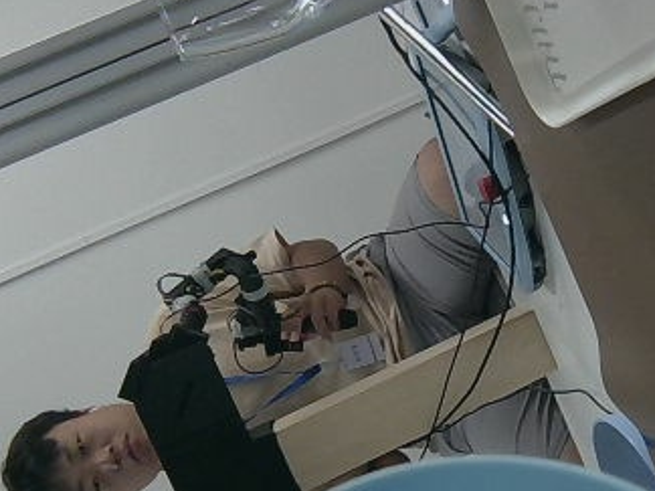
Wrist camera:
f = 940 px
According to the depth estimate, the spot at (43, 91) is 62.6 cm from the camera.
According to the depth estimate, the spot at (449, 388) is 127.1 cm from the camera.
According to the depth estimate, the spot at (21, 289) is 258.3 cm from the camera.
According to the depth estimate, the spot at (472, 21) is 65.6 cm from the camera.
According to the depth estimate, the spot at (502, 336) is 127.0 cm from the camera.
